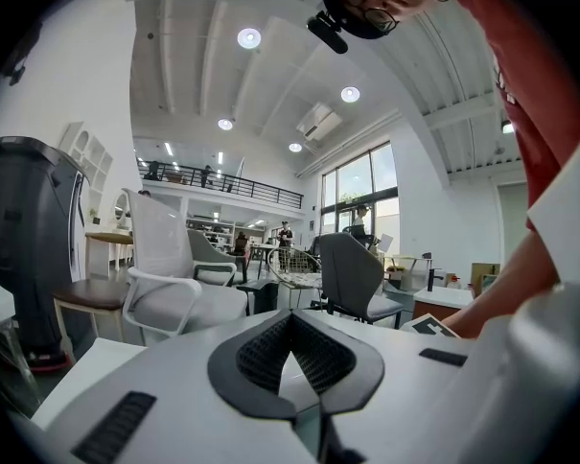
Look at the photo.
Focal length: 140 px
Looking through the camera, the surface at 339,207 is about five hundred three centimetres away.
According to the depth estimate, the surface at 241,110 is three hundred ninety-seven centimetres from the camera.
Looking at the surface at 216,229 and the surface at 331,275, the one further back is the surface at 216,229.
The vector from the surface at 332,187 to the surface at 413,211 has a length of three hundred twenty-two centimetres.
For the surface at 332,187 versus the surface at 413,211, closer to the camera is the surface at 413,211.
